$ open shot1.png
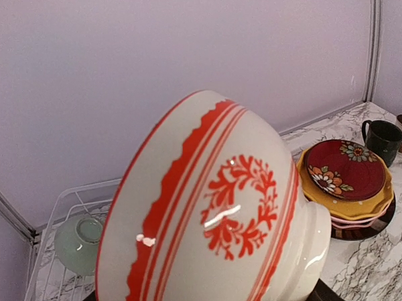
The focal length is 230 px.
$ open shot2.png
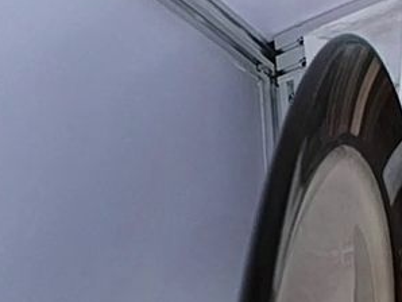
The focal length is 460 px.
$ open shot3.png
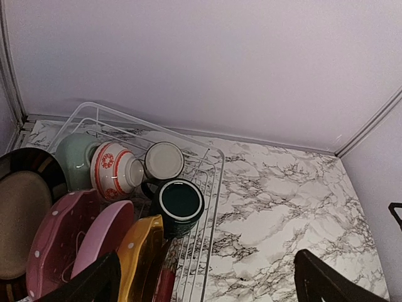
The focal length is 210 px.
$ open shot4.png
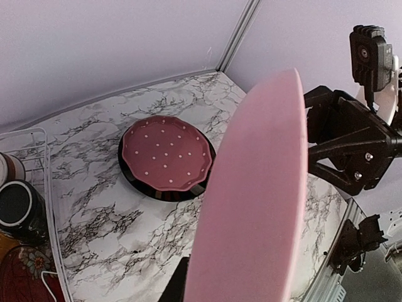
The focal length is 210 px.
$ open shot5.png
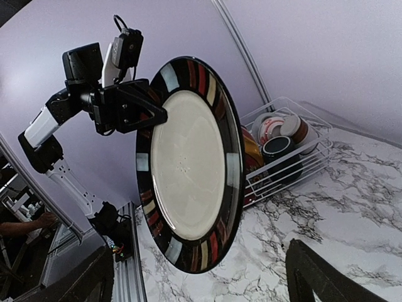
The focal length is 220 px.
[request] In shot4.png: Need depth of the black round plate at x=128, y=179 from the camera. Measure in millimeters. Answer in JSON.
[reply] {"value_mm": 387}
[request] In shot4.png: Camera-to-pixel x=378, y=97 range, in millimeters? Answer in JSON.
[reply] {"value_mm": 160}
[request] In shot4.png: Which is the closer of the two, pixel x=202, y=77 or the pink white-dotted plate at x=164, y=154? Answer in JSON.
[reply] {"value": "pink white-dotted plate at x=164, y=154"}
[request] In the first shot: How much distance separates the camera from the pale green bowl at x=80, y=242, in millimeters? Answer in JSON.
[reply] {"value_mm": 304}
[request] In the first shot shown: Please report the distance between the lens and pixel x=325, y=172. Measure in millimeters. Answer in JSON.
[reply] {"value_mm": 369}
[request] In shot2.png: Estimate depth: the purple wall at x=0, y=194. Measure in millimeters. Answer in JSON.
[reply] {"value_mm": 265}
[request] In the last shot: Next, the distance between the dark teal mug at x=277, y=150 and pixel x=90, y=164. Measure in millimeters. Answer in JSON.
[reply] {"value_mm": 671}
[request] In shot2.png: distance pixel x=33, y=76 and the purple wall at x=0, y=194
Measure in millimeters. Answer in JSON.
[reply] {"value_mm": 90}
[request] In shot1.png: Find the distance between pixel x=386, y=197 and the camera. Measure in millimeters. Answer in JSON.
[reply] {"value_mm": 293}
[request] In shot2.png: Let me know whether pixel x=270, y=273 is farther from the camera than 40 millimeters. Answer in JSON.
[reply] {"value": true}
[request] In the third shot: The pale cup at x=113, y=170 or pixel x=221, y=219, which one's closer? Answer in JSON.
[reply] {"value": "pale cup at x=113, y=170"}
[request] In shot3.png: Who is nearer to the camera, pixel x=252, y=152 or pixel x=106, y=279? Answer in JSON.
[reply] {"value": "pixel x=106, y=279"}
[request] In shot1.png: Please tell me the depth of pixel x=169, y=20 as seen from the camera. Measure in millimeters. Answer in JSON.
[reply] {"value_mm": 375}
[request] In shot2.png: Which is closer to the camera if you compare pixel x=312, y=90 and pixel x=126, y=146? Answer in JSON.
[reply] {"value": "pixel x=312, y=90"}
